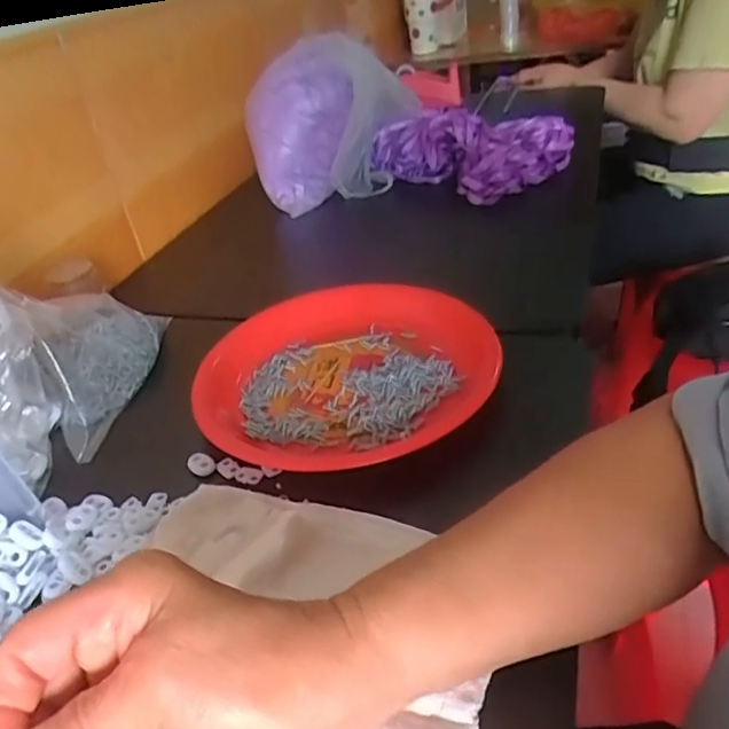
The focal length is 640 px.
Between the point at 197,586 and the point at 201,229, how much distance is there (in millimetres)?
639

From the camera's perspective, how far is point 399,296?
22.07 inches

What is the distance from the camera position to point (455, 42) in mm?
1514

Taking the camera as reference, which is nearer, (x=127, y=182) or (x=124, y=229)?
(x=124, y=229)

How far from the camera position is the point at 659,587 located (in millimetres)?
288

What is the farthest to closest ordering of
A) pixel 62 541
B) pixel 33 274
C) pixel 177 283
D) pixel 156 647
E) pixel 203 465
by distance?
1. pixel 177 283
2. pixel 33 274
3. pixel 203 465
4. pixel 62 541
5. pixel 156 647

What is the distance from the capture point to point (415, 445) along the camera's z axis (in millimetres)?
419

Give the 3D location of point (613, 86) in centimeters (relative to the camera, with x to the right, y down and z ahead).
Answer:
(42.0, -46.9, 108.4)

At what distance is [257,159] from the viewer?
0.83m

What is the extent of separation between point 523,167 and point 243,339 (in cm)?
41.5

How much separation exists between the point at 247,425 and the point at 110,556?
0.13 m

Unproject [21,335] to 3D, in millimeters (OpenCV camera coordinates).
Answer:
(-234, -20, 439)

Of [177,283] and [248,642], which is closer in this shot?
[248,642]

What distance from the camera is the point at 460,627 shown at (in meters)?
0.25

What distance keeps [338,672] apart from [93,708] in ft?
0.26

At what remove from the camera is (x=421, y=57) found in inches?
64.62

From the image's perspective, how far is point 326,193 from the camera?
82.2cm

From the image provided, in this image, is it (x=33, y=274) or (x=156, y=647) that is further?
(x=33, y=274)

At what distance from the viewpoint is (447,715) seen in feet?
0.92

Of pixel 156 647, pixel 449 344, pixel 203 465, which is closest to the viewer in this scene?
pixel 156 647

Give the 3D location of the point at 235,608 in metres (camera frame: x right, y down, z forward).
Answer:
(-0.045, 0.085, 0.225)

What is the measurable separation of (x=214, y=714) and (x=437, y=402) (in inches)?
11.69

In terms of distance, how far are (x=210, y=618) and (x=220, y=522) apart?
7.45 inches
